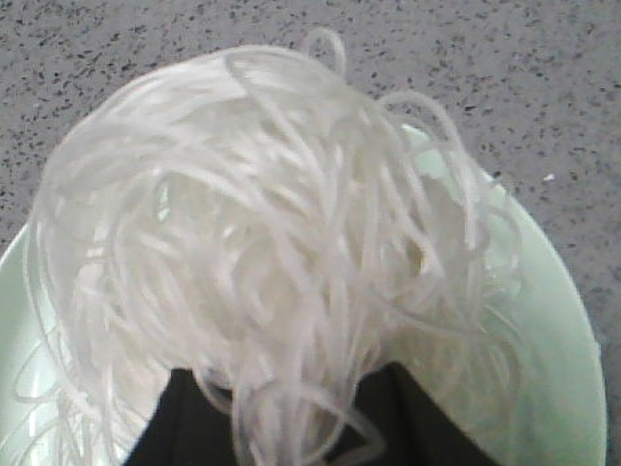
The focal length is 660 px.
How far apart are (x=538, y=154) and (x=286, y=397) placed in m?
0.163

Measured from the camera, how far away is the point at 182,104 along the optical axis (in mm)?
132

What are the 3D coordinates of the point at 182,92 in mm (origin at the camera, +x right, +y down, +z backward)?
(-26, -28, -132)

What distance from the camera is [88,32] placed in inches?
10.28

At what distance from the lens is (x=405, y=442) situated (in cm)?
9.7

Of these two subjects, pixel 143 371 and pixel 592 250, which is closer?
pixel 143 371

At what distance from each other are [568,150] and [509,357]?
79 mm

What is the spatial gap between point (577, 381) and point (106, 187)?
0.446 feet

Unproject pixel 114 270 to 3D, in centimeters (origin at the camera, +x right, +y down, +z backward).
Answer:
(-3.9, 0.7, -12.8)

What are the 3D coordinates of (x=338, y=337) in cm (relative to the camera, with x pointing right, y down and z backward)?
(0.5, 1.7, -11.0)

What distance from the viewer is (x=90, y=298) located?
0.139m

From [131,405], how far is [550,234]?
0.149 meters

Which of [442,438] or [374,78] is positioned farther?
[374,78]

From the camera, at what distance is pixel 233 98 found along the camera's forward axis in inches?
5.06

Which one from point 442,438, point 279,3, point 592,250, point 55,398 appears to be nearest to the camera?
point 442,438

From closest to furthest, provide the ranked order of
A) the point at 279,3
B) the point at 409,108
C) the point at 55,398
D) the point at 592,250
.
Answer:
the point at 55,398, the point at 592,250, the point at 409,108, the point at 279,3

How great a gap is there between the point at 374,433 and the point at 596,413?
4.22 inches

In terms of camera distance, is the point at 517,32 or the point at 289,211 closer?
the point at 289,211

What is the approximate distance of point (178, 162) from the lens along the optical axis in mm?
126

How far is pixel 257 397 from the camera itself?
10.2cm

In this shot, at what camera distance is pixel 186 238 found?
0.403 feet

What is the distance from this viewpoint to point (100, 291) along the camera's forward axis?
0.137 metres
